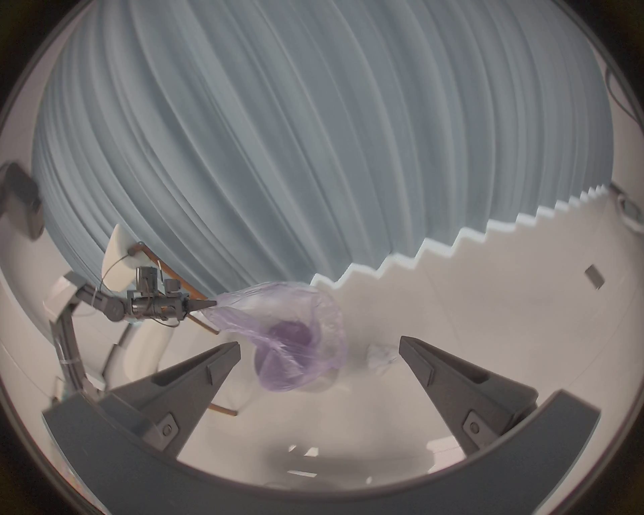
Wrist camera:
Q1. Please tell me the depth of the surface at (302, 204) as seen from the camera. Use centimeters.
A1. 61.5 centimeters.

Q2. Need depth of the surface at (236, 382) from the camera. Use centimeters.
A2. 67.0 centimeters.

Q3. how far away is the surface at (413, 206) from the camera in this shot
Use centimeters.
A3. 60.6 centimeters.

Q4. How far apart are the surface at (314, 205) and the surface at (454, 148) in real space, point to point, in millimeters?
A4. 547 millimeters.

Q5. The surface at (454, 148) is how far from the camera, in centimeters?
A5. 41.8 centimeters.

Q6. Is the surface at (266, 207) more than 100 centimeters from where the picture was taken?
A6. No.

